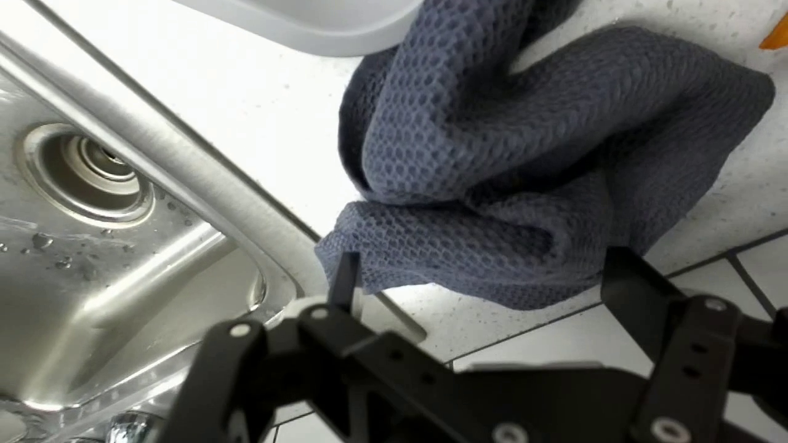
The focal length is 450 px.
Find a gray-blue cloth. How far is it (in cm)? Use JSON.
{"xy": [474, 210], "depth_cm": 17.9}
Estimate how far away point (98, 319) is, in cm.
49.6
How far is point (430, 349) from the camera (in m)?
0.348
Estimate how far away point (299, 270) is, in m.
0.293
